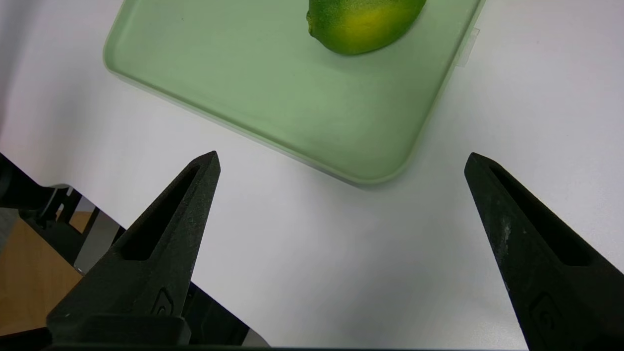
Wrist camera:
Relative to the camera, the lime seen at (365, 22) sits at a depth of 21 centimetres.
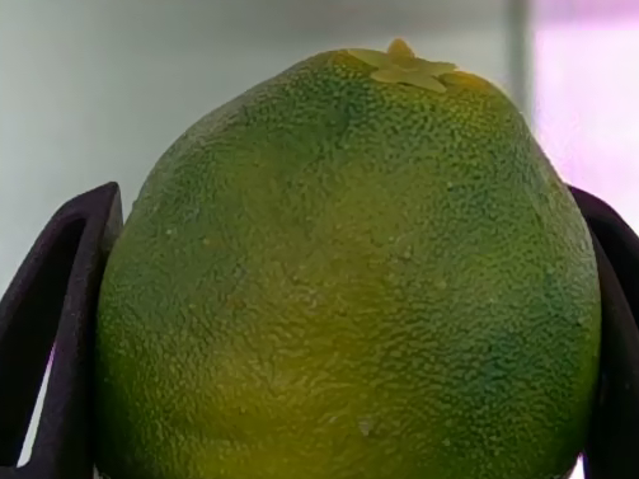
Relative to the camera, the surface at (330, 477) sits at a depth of 8 centimetres.
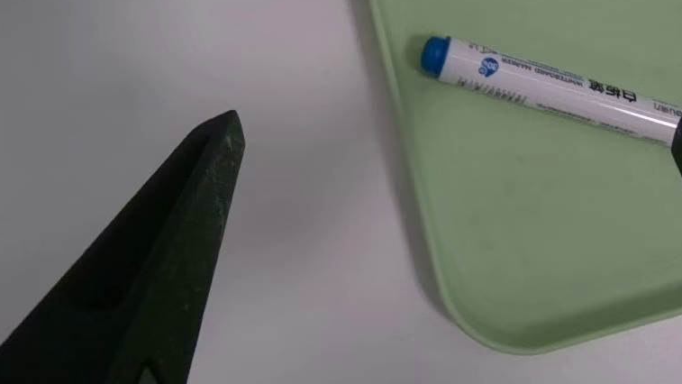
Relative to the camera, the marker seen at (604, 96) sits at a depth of 20 centimetres.
